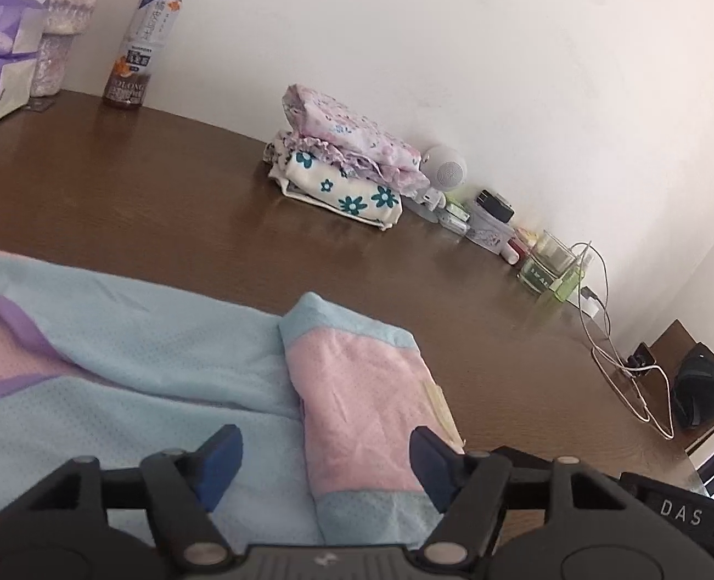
Tell me how much more distant the table located at x=174, y=204 is than the garment located at x=119, y=358. [centimetres]
=> 15.4 cm
Tell me how far into the scene the bottle located at x=144, y=40 sits, measured from the camera. [centimetres]
=> 41.7 cm
How far back from the lens is the spot at x=493, y=497 (centimetres)?
=> 7.5 cm
Who's closer to the camera, the spot at x=86, y=59 or the spot at x=168, y=423?
=> the spot at x=168, y=423
Quick one: depth of the spot at x=298, y=511 (centimetres)?
=> 15.5 cm
The spot at x=152, y=147 is less than 20 cm from camera, true?
=> no
How far is the spot at x=359, y=3 from me, looking through this camera (centimetres)?
=> 52.8 cm
